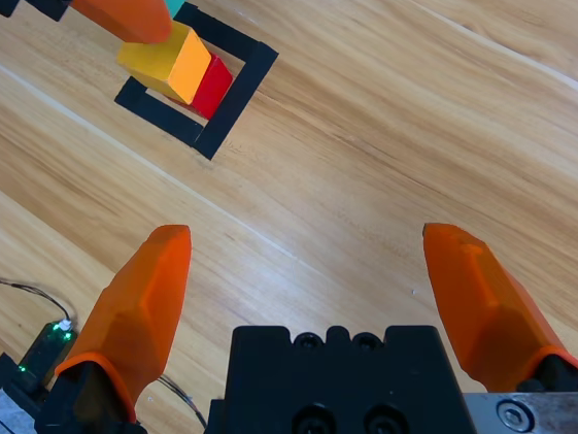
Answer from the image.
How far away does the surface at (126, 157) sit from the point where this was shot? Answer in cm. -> 34 centimetres.
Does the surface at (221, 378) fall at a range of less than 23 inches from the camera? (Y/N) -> Y
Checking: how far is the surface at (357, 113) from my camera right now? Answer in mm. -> 313 millimetres or so.
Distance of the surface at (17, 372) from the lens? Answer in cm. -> It's roughly 32 centimetres from the lens.
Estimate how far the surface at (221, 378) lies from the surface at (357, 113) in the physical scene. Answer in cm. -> It's about 23 centimetres.
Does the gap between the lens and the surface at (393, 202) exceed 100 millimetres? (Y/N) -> Y
